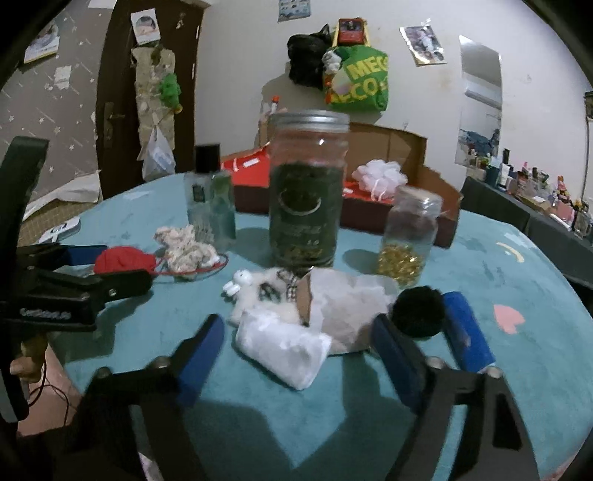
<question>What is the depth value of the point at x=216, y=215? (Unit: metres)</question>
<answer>0.191 metres.</answer>
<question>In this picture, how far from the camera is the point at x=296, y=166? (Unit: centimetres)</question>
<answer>It's 14.0 centimetres away.</answer>
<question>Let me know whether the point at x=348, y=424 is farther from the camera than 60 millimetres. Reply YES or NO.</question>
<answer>YES.</answer>
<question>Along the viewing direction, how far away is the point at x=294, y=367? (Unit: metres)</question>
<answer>I'd estimate 0.098 metres.</answer>
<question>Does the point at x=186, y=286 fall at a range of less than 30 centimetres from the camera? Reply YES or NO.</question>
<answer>YES.</answer>
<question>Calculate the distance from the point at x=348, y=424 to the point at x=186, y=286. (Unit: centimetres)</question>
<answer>Around 15.0 centimetres.</answer>
